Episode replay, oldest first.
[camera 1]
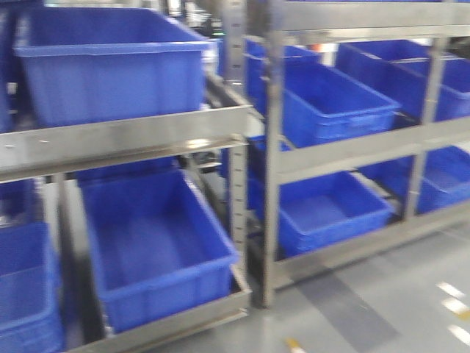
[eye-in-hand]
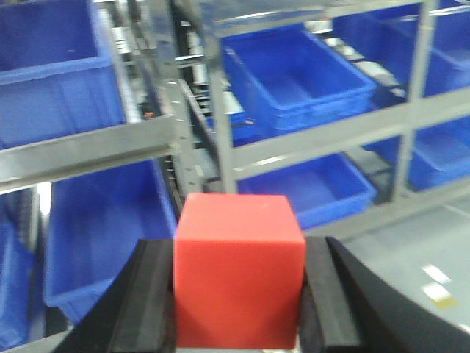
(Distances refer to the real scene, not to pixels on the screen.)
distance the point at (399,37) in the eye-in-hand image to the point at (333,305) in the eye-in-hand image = 129.2 cm.
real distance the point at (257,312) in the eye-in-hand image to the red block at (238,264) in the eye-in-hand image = 1.6 cm.
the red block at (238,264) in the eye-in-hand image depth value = 9.3 cm.
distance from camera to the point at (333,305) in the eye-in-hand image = 9.2 cm.
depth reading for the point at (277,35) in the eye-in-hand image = 136.8 cm.
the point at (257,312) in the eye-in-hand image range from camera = 9.8 cm.
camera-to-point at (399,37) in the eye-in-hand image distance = 119.6 cm.
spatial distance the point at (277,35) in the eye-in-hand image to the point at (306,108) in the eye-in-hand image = 43.1 cm.
